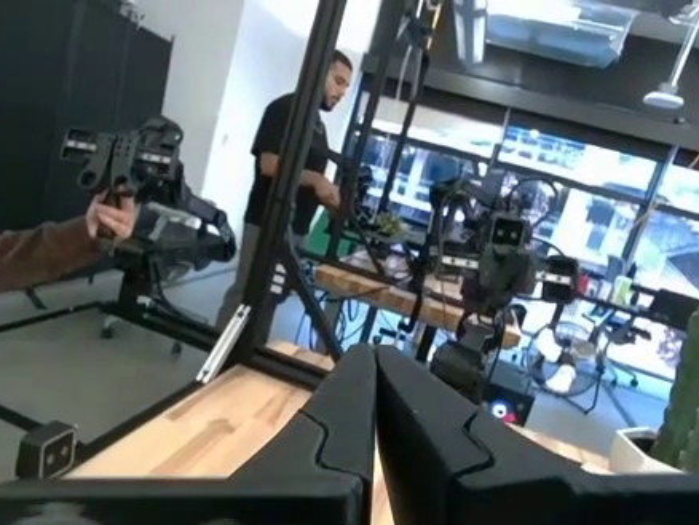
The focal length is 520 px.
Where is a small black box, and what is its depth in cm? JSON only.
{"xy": [45, 460], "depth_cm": 49.3}
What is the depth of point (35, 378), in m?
2.344
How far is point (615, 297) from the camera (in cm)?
415.7
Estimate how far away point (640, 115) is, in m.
4.301
